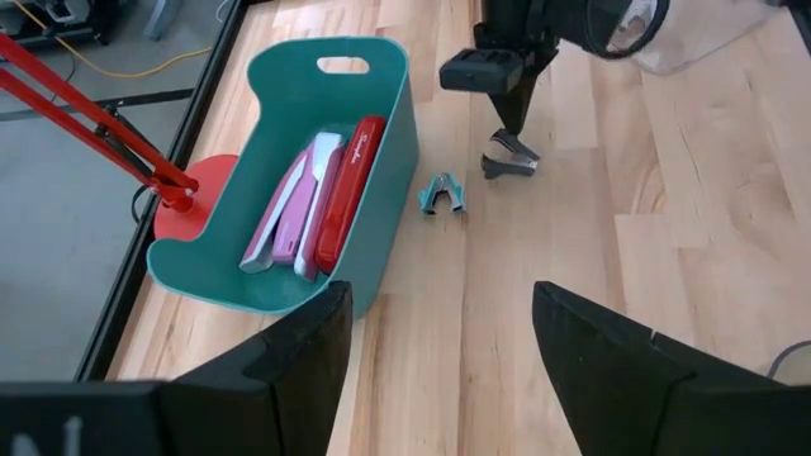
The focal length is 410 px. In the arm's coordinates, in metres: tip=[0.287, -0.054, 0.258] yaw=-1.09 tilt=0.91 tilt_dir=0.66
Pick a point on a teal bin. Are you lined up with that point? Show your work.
Teal bin: pixel (313, 100)
Going straight down, the gripper lands at: (497, 420)
Gap right in the image ≈ -0.168 m
Gap up in the image ≈ 0.333 m
Image right, in the arm's axes = (cos(yaw), sin(yaw)) = (cos(-1.09), sin(-1.09)) = (0.462, -0.887)
Image up, in the arm's axes = (-sin(yaw), cos(yaw)) = (0.887, 0.462)
Move = gap right · image right + gap up · image up = -0.168 · (0.462, -0.887) + 0.333 · (0.887, 0.462) = (0.218, 0.303) m
Goal = tip + move = (0.287, -0.054) + (0.218, 0.303) = (0.505, 0.249) m
Length of the move = √(0.218² + 0.303²) = 0.373 m
Lined up (within 0.02 m)? 0.373 ≥ 0.02, so no
